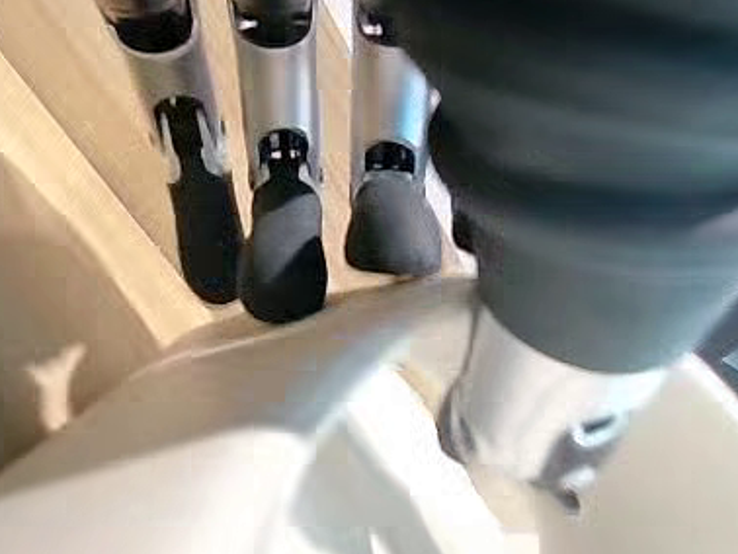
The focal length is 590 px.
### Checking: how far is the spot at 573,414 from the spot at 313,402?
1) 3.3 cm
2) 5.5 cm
1

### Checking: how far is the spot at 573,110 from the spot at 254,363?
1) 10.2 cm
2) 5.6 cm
2

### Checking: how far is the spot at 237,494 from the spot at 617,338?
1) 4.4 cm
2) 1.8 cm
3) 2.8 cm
1

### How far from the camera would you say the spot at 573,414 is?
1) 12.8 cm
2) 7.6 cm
2

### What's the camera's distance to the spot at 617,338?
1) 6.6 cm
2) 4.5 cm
1

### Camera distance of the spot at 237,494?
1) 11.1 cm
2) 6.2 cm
2

